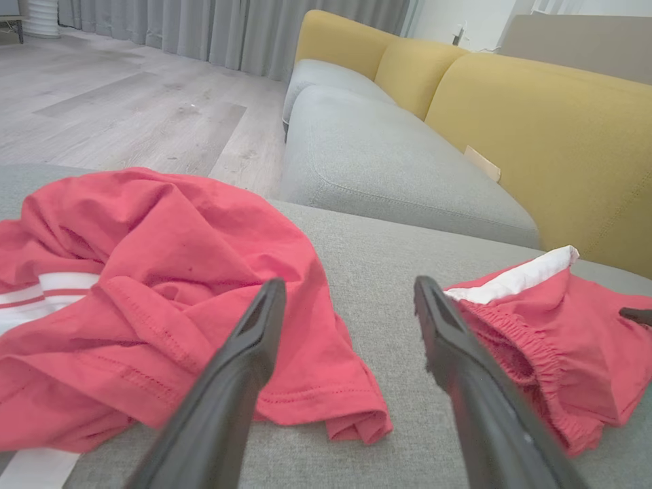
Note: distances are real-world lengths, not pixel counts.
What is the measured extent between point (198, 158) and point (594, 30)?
151.0cm

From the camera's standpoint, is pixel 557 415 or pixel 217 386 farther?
pixel 557 415

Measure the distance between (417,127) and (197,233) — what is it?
1.12m

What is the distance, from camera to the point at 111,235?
0.654 ft

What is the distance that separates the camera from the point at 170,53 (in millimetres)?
3145

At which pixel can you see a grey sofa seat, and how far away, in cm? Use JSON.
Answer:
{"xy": [389, 155], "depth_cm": 73.7}

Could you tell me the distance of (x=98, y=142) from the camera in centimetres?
126.9

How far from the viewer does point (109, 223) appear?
0.651ft

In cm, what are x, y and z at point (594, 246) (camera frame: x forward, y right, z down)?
(65.7, 57.0, 0.3)

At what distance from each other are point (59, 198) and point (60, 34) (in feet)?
11.39

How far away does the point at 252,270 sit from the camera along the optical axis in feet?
0.69

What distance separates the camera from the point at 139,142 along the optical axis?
1352 mm

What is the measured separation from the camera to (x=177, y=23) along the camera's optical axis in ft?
10.17

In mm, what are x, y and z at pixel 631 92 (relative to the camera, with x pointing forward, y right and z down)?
(650, 647, -326)

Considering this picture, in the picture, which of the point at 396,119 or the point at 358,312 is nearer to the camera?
the point at 358,312

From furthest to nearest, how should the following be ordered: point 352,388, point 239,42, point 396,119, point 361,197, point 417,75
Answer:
point 239,42
point 417,75
point 396,119
point 361,197
point 352,388

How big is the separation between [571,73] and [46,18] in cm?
324.8

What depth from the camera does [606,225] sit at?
0.64 metres
